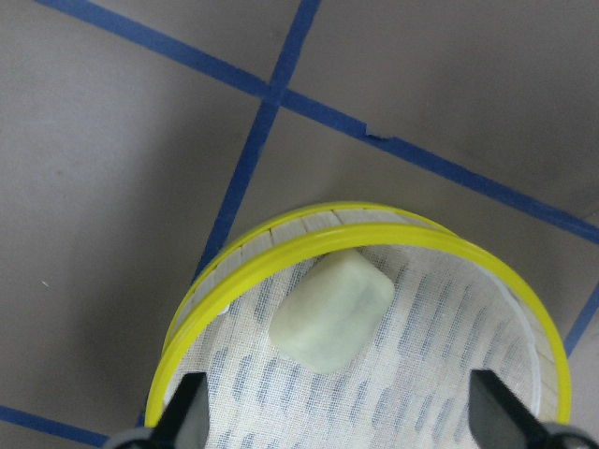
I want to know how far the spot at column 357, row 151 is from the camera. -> Depth: 248 mm.
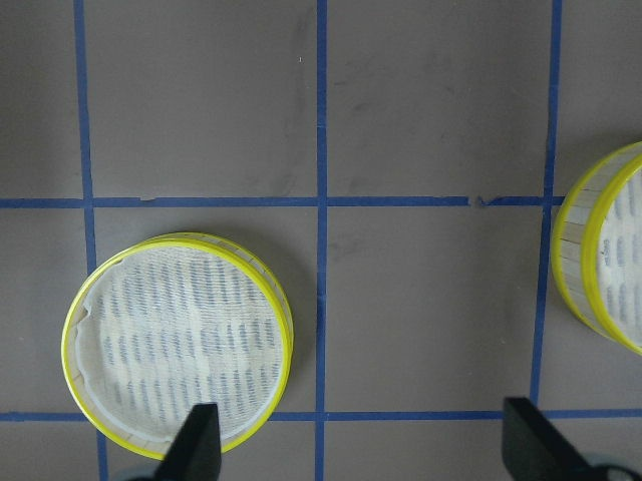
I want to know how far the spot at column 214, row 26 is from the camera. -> Depth: 451 mm.
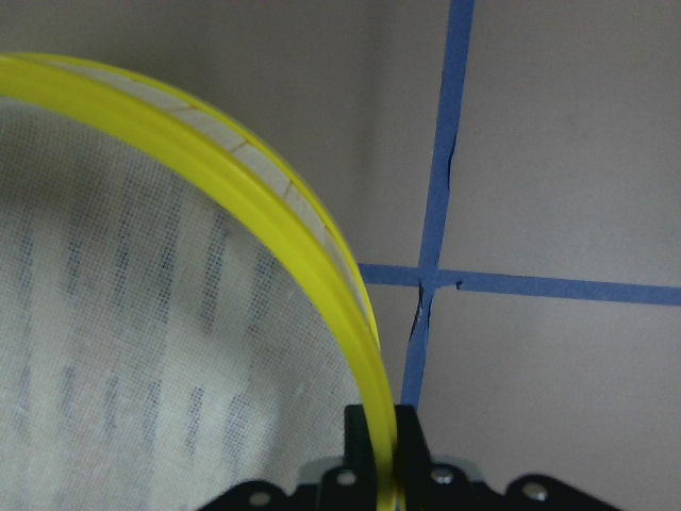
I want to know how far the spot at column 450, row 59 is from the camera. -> Depth: 213 mm.
